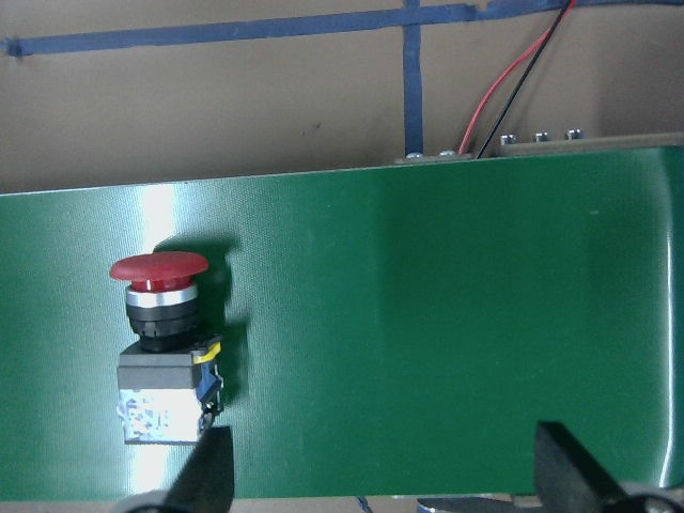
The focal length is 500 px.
Is the gripper to the left of the red-capped button in the image?
Answer:
nope
How far should the end effector advance along its axis to be level with the red-capped button, in m? Roughly is fine. Reply in plain English.
Answer:
Still 0.06 m.
What vertical correction in the tool frame aligns the tool tip with the red-capped button, in m? Roughly is fine. Reply in plain English.
Answer:
Around 0.05 m up, I think.
